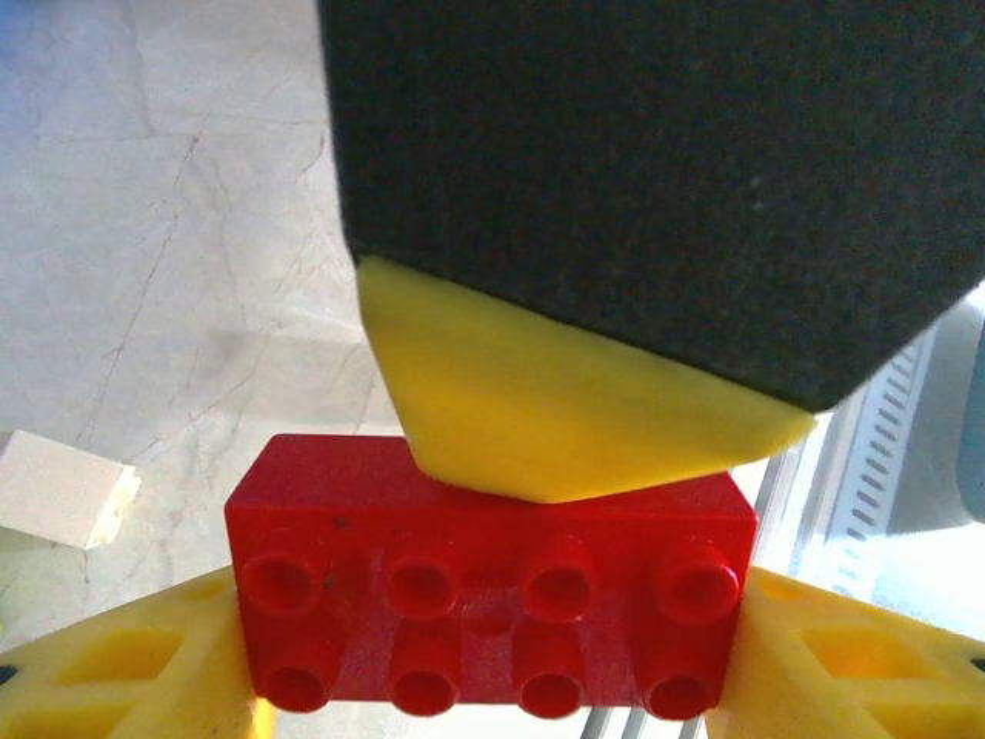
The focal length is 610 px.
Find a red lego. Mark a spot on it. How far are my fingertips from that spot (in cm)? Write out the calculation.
Where the fingertips would meet: at (488, 600), depth ~ 9.3 cm
Red lego: at (405, 588), depth ~ 7.2 cm
Forward = object depth - fingertip depth = 7.2 - 9.3 = -2.1 cm
Right of the fingertips ~ -1.0 cm
Down from the fingertips ~ -0.9 cm
Total distance = sqrt(forward**2 + right**2 + down**2) = sqrt((-2.1)**2 + (-1.0)**2 + (-0.9)**2) = 2.5 cm
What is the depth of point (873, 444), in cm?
35.8
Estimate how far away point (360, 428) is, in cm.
26.4
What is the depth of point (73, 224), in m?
0.24
